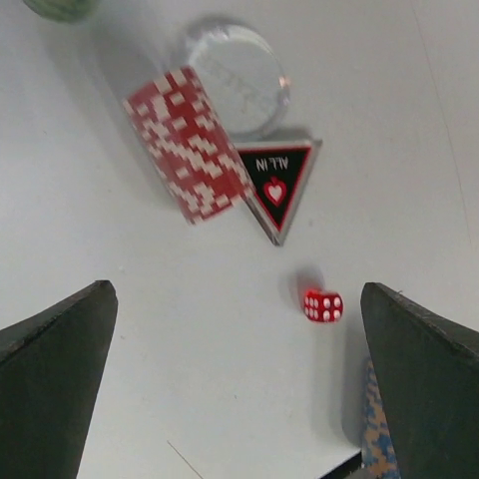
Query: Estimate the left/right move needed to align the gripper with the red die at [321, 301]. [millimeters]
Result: 51 millimeters right
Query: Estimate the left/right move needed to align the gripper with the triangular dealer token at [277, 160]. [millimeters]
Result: 24 millimeters right
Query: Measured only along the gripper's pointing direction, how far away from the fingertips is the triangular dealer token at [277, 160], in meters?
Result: 0.115 meters
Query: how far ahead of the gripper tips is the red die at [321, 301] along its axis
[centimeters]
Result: 5.4 centimeters
